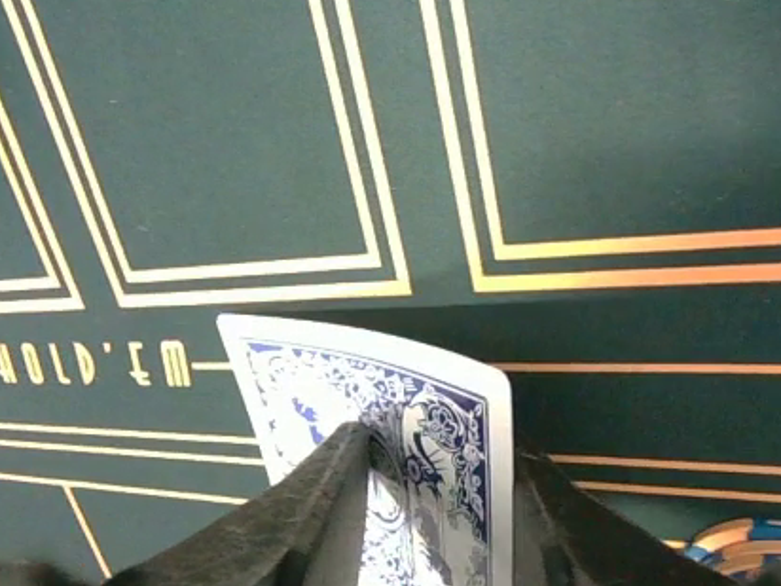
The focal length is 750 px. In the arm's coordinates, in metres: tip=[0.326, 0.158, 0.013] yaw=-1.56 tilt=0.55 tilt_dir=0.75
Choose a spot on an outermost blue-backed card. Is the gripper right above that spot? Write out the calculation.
Outermost blue-backed card: pixel (435, 406)
Going straight down, the gripper lands at: (430, 442)
Error right in the image: about 0.007 m
Error up in the image: about 0.018 m
Image right, in the arm's axes = (cos(yaw), sin(yaw)) = (cos(-1.56), sin(-1.56)) = (0.011, -1.000)
Image up, in the arm's axes = (-sin(yaw), cos(yaw)) = (1.000, 0.011)
Move = error right * image right + error up * image up = 0.007 * (0.011, -1.000) + 0.018 * (1.000, 0.011) = (0.018, -0.007) m
New position = tip + move = (0.326, 0.158) + (0.018, -0.007) = (0.344, 0.151) m
Length of the move = sqrt(0.018^2 + (-0.007)^2) = 0.019 m
Lined up (within 0.02 m)? 0.019 < 0.02, so yes
